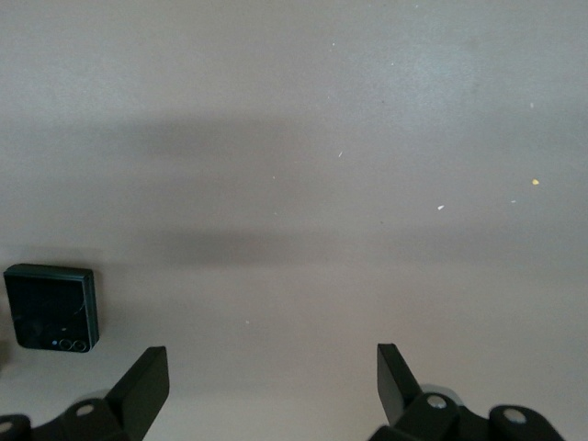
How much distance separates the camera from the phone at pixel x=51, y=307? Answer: From the lens, the phone at pixel x=51, y=307 is about 32.5 cm away.
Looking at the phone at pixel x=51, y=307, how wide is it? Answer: The width of the phone at pixel x=51, y=307 is 7.5 cm.
